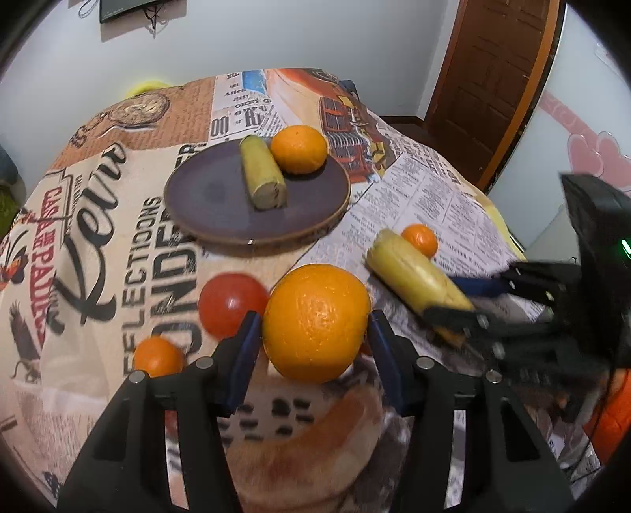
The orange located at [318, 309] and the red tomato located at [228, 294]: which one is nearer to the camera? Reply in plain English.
For the orange located at [318, 309] versus the red tomato located at [228, 294], closer to the camera is the orange.
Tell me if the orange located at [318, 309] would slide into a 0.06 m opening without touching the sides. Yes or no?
yes
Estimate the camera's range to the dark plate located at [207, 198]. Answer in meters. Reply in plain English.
Looking through the camera, the dark plate located at [207, 198] is about 0.222 m away.
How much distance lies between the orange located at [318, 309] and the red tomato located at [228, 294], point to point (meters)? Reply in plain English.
Measured in 3D, the distance from the orange located at [318, 309] to the red tomato located at [228, 294] is 0.058 m.
